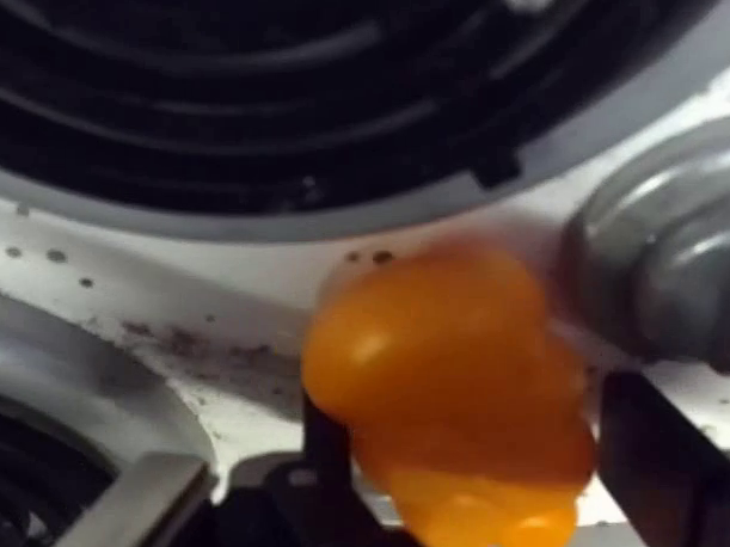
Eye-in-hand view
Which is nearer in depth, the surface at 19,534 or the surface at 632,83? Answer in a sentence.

Comparing how far the surface at 19,534 and the surface at 632,83 are from the camera, the nearer is the surface at 632,83.

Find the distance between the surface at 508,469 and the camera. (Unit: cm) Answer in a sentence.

In camera coordinates, the surface at 508,469 has a depth of 14.2 cm.

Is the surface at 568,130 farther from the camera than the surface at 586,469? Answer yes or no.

no

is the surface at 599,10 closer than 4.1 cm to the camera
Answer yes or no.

no

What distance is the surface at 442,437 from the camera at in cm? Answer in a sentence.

The z-distance from the camera to the surface at 442,437 is 13.9 cm.

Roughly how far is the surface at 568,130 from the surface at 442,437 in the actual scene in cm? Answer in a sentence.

The distance separating the surface at 568,130 and the surface at 442,437 is roughly 5.9 cm.

